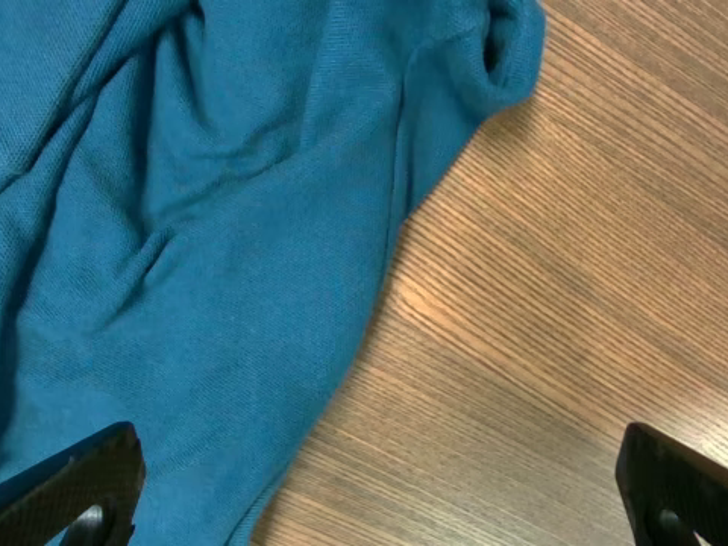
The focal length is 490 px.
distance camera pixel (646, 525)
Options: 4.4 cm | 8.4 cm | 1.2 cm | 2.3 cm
8.4 cm
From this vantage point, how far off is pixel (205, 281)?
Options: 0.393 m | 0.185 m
0.185 m
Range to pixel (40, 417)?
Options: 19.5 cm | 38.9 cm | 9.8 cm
19.5 cm
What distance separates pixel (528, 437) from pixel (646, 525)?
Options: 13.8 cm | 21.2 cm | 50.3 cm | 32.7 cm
13.8 cm
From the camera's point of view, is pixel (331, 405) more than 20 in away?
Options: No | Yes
No
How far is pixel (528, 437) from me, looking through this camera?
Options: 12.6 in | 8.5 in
8.5 in
